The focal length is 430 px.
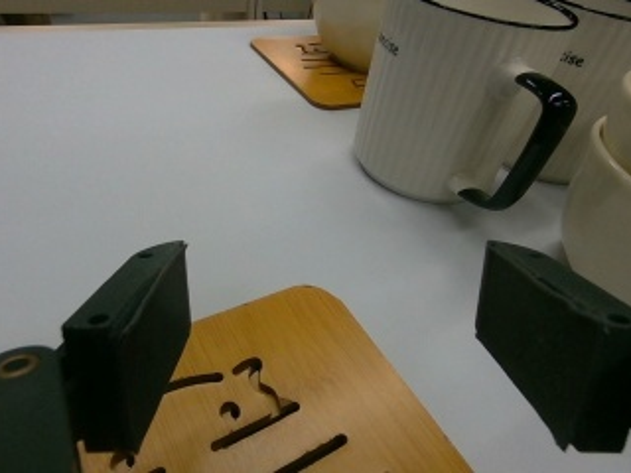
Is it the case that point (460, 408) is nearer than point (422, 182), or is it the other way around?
point (460, 408)

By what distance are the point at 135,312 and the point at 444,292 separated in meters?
0.15

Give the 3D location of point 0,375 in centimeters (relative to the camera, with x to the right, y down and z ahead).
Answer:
(-4.5, 2.0, 5.8)

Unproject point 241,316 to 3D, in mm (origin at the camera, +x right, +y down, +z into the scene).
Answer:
(-27, 29, 155)

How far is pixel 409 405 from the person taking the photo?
0.457 feet

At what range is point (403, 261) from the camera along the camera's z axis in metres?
0.20

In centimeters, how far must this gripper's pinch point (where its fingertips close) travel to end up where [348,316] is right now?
5.5

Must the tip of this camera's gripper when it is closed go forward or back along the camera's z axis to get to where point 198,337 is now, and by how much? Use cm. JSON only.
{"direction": "forward", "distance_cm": 3.2}

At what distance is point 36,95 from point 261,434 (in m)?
0.26

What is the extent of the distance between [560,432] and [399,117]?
0.17m

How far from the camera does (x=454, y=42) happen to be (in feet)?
0.60

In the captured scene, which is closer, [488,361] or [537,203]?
[488,361]

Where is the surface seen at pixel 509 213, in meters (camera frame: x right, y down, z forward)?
(0.111, -0.013, 0.247)

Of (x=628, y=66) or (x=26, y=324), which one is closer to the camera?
(x=26, y=324)

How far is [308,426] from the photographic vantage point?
0.423 ft

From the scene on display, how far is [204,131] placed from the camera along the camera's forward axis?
10.30 inches

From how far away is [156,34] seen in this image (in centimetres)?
37.1

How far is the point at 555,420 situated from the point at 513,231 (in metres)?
0.17

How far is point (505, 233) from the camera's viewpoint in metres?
0.23

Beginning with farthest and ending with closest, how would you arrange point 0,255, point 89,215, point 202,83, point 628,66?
point 202,83 > point 628,66 > point 89,215 > point 0,255

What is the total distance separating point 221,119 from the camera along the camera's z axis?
0.907 ft

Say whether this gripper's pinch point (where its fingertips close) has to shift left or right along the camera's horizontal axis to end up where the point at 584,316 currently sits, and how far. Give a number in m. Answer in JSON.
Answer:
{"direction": "right", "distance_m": 0.038}

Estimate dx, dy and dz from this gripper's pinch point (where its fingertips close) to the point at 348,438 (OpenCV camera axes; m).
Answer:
(0.004, 0.054, 0.015)

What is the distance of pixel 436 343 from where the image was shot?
171 mm

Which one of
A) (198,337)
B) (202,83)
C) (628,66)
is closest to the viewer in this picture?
(198,337)

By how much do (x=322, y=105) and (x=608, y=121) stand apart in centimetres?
18.1

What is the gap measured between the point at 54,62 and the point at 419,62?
0.26m
